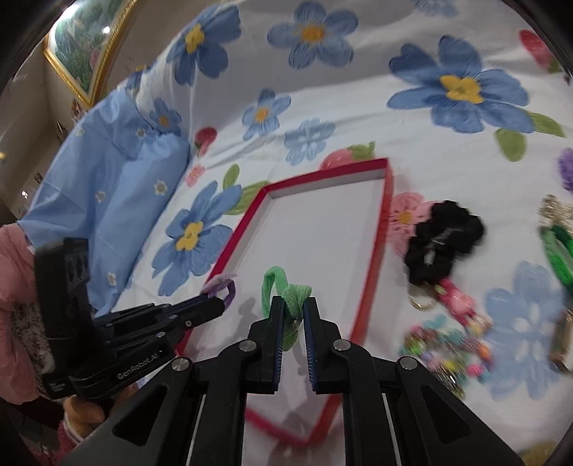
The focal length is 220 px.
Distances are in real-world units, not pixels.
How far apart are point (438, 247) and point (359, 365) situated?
132mm

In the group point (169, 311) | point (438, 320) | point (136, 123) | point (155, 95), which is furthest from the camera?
point (136, 123)

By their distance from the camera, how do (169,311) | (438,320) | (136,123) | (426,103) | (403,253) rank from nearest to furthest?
(438,320)
(169,311)
(403,253)
(426,103)
(136,123)

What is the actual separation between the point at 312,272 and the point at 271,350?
0.15 metres

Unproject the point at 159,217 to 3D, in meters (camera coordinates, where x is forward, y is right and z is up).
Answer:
(0.581, -0.399, 0.087)

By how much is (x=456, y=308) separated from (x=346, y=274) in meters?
0.11

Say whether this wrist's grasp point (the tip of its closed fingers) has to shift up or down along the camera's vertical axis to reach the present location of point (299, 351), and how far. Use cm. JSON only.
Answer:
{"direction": "down", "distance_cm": 5.8}

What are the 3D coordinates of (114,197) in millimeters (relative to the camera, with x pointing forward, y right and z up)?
(561, -601, 165)

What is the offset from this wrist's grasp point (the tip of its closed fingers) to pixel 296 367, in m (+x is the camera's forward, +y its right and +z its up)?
(0.043, 0.004, -0.069)

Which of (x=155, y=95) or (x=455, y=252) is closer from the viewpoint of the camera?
(x=455, y=252)

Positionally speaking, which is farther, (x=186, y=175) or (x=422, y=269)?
(x=186, y=175)

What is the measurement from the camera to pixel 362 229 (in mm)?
222

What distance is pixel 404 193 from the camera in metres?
0.21

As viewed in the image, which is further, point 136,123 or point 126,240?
point 136,123

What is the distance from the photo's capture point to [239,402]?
1.96 inches

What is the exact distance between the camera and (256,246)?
0.995 ft

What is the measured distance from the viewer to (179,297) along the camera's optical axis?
33.5 centimetres

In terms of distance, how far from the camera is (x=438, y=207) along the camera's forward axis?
16.3 cm

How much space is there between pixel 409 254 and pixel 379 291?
41mm

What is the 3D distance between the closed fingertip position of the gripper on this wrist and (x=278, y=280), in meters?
0.02

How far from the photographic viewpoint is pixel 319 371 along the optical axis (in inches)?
2.62

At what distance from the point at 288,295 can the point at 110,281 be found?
64.2 cm

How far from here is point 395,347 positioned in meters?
0.14

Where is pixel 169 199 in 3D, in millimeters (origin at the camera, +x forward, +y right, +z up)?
(597, -374, 145)

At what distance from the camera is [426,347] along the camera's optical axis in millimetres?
127

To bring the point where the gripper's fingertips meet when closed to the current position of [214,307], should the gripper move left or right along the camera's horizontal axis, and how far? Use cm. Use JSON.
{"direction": "left", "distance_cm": 6.7}

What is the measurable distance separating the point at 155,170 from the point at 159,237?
0.23 meters
